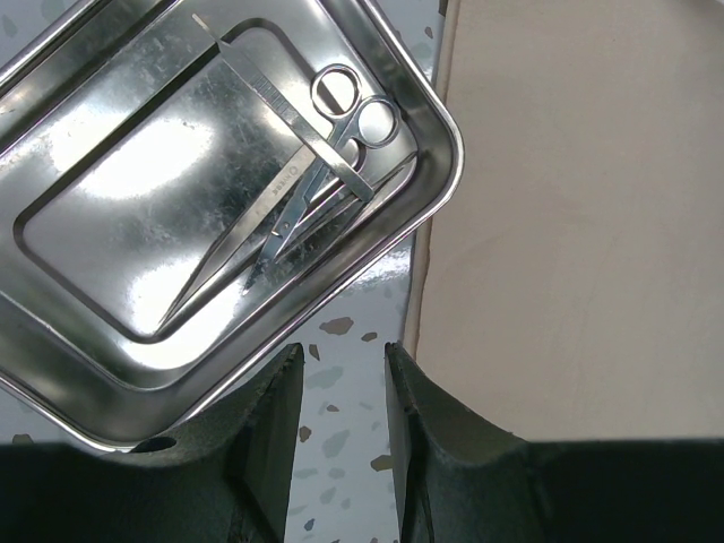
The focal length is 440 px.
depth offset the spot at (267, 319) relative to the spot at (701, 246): -5.7 cm
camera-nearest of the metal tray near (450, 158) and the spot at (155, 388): The metal tray near (450, 158)
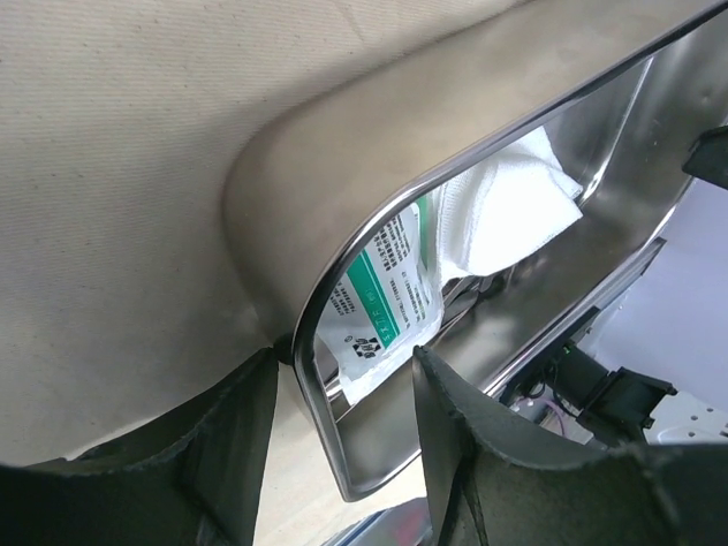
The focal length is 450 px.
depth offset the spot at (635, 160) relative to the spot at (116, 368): 12.9 cm
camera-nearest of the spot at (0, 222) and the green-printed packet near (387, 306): The spot at (0, 222)
